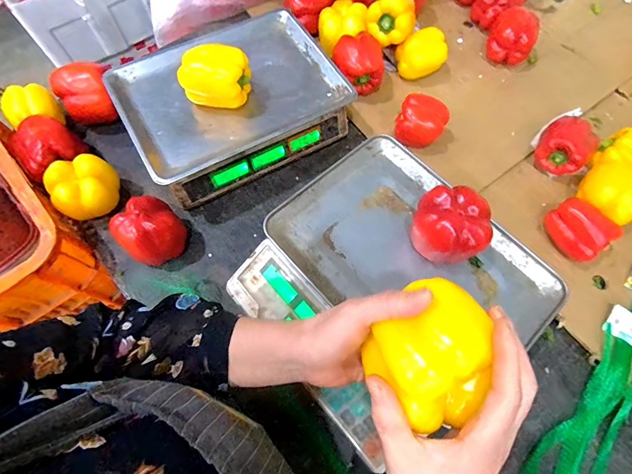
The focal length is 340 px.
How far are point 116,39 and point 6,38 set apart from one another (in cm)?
116.8

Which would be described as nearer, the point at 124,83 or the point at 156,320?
the point at 156,320

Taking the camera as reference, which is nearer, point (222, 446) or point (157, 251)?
point (222, 446)

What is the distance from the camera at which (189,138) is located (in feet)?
1.751

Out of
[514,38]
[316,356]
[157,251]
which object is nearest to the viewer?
[316,356]

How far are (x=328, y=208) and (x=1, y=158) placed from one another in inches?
18.92

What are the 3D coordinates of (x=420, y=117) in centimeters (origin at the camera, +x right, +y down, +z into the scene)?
(17.7, -20.3, 57.7)

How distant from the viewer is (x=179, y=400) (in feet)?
0.783

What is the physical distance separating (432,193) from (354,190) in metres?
0.115

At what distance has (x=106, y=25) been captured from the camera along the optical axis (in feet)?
3.675

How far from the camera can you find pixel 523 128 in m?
0.650

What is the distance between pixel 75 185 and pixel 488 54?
2.593ft

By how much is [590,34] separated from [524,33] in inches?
7.36

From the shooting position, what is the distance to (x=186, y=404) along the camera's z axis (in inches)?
9.28

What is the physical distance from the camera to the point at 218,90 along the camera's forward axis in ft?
1.673

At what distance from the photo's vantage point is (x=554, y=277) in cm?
43.5

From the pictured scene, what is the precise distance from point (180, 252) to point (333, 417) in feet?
1.082

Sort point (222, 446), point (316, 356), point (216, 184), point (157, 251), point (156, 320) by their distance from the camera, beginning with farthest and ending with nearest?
point (216, 184) > point (157, 251) > point (156, 320) > point (316, 356) > point (222, 446)

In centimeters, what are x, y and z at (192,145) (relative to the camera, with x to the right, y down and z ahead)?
(-19.2, -14.2, 52.9)

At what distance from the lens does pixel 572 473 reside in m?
0.447

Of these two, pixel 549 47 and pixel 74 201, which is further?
pixel 549 47

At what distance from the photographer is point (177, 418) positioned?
8.57 inches

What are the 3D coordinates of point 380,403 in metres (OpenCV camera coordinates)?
(0.041, 0.106, 0.216)
